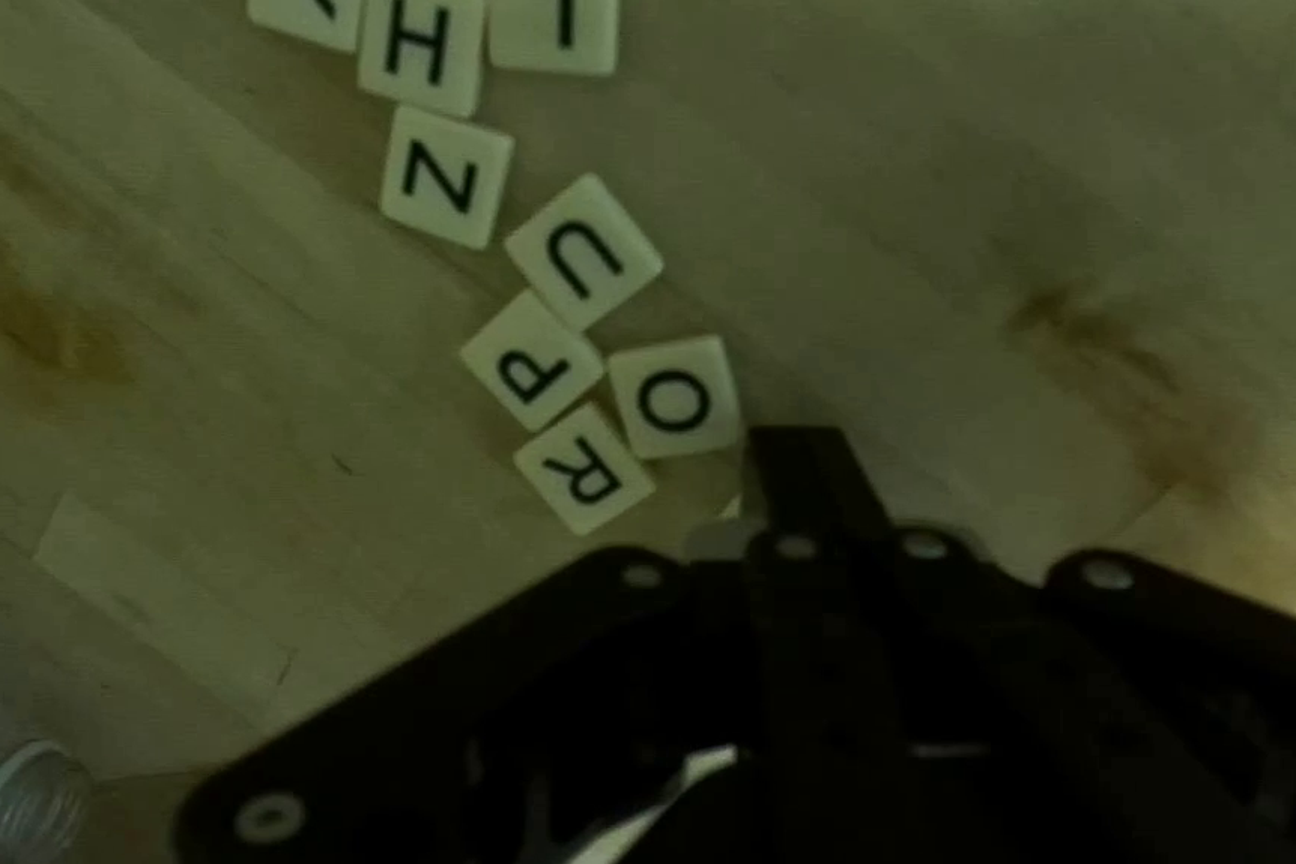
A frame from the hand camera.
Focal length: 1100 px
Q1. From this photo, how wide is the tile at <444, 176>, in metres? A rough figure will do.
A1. 0.02 metres.

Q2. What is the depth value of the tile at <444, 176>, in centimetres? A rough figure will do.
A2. 17 centimetres.

